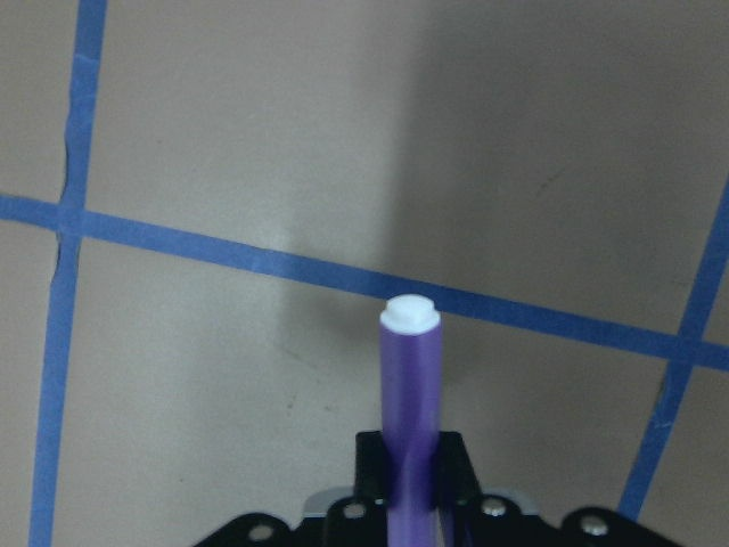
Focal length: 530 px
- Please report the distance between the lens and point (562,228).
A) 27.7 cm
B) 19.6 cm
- B
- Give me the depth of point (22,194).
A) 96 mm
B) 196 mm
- B
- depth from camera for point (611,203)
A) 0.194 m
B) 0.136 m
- A
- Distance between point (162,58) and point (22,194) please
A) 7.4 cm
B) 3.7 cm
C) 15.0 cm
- A
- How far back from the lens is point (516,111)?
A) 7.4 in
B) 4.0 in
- A
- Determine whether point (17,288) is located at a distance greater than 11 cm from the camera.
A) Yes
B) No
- A
